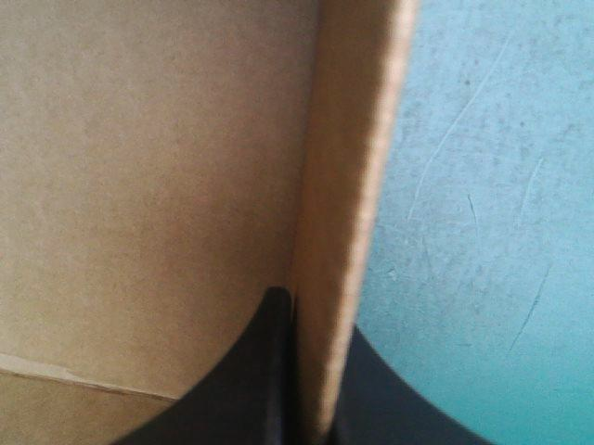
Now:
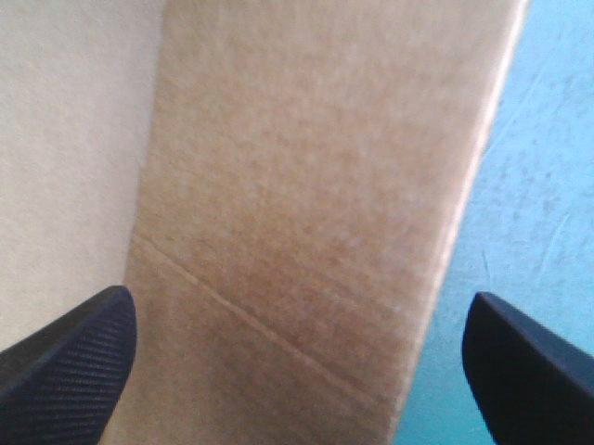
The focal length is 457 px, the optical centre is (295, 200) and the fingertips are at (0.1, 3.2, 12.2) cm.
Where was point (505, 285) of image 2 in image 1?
[490, 225]
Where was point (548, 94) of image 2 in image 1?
[517, 53]
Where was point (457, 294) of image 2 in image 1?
[447, 235]
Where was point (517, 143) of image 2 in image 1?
[493, 96]
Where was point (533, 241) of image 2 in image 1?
[513, 183]
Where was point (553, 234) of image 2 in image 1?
[530, 176]
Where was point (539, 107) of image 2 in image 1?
[510, 64]
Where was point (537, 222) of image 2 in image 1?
[516, 166]
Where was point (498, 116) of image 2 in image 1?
[476, 73]
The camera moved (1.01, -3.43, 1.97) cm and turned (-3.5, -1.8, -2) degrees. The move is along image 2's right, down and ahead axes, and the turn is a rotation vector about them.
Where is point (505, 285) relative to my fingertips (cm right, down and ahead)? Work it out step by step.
Match in image 1: (490, 225)
Lens distortion: small
Corrected for the turn = (490, 225) rotated by (3.5, 1.8, 2) degrees = (506, 204)
Shift in y = 204 - 285 = -81 px
Pixels from centre = 204 - 200 = 4 px
Depth = (focal length × move down - pixels from centre × move ahead) / shift = (457 × (-3.43) - 4 × 1.97) / (-81) = (-1567.51 - 7.88) / (-81) = -1575.39 / (-81) = 19.4 cm
Right of the camera ≈ 8.8 cm
Down from the camera ≈ 3.6 cm
Offset = (right, down, depth) - fingertips = (8.8, 3.6, 19.4) - (0.1, 3.2, 12.2) = (8.7, 0.4, 7.2) cm
Is that point where the fingertips would close? no
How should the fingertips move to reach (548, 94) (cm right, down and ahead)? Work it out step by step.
Match in image 1: (517, 53)
Lens distortion: small
Corrected for the turn = (517, 53) rotated by (3.5, 1.8, 2) degrees = (546, 27)
Shift in y = 27 - 94 = -67 px
Pixels from centre = 27 - 200 = -173 px
Depth = (focal length × move down - pixels from centre × move ahead) / shift = (457 × (-3.43) - (-173) × 1.97) / (-67) = (-1567.51 - (-340.81)) / (-67) = -1226.7 / (-67) = 18.3 cm
Right of the camera ≈ 9.9 cm
Down from the camera ≈ -4.3 cm
Offset = (right, down, depth) - fingertips = (9.9, -4.3, 18.3) - (0.1, 3.2, 12.2) = (9.8, -7.5, 6.1) cm
Is that point where the fingertips would close? no
